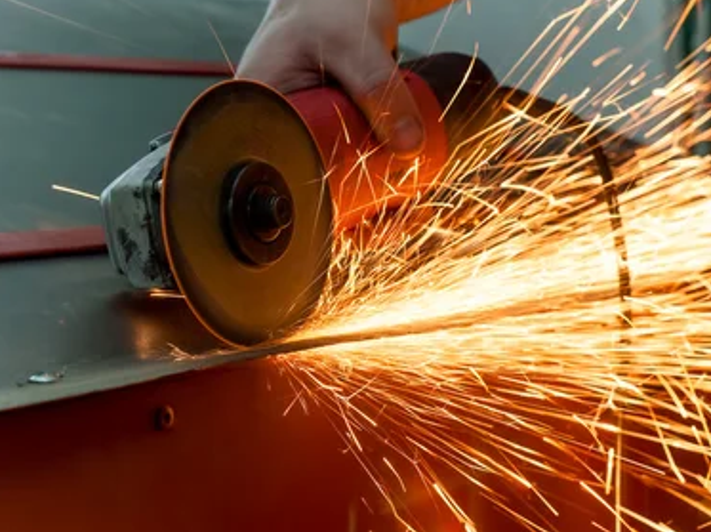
Is the angle grinder at (281, 191) small enough across to fit a 0.2 m opening?
[A] No
[B] Yes
Answer: B
how long the grinder cutting disc at (246, 212) is?
[A] 0.043 m
[B] 0.123 m
[C] 0.061 m
[D] 0.086 m
Answer: B
please estimate depth for the angle grinder at (281, 191)
[A] 3.451 m
[B] 1.965 m
[C] 0.637 m
[D] 1.119 m
Answer: C
